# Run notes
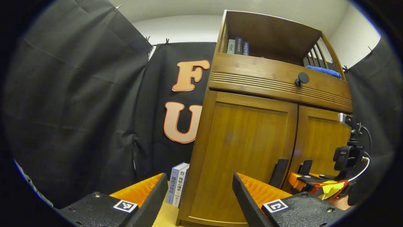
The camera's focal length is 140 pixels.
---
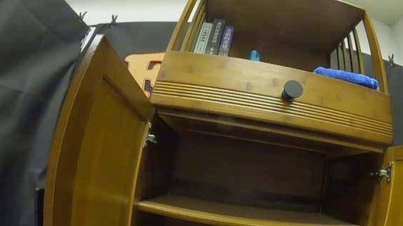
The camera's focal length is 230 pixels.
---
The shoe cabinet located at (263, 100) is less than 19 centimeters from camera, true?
No.

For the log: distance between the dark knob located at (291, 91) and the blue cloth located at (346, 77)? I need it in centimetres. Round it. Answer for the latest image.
20 centimeters.

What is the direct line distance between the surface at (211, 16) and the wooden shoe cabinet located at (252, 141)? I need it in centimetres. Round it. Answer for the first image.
239 centimeters.

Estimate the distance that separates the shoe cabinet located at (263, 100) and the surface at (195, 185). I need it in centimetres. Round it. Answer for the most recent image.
45 centimeters.

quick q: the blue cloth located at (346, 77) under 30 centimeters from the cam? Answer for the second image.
No.

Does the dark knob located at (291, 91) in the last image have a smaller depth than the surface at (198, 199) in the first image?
No.

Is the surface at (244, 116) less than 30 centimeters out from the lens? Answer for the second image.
No.

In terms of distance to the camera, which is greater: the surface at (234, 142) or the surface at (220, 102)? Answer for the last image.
The surface at (234, 142).

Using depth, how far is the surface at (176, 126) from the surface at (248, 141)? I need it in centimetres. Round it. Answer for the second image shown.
27 centimeters.

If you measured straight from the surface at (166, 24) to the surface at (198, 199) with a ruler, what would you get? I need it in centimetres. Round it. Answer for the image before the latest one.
264 centimeters.

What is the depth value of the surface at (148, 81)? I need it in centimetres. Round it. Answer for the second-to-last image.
101 centimeters.

